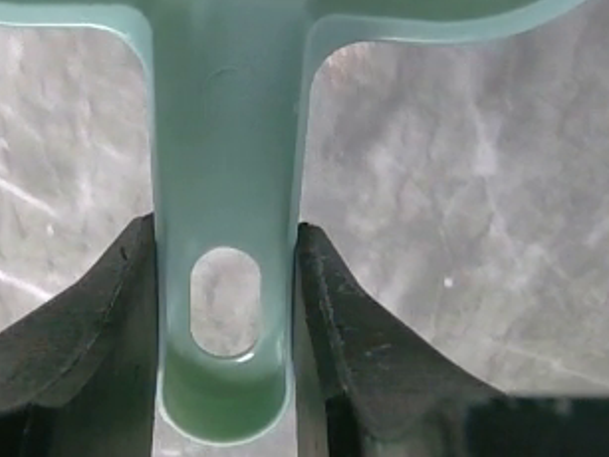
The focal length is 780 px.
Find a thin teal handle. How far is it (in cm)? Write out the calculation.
Location: (227, 48)
Opposite edges: (157, 215), (297, 212)
Apparent size = √((297 − 157)² + (215 − 212)²) = 140 px
Real size ≈ 2.4 cm
Distance = focal length × real size / apparent size = 780 × 2.4 / 140 = 13.4 cm
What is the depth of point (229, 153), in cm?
13.2
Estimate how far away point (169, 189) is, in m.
0.13
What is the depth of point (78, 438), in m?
0.07
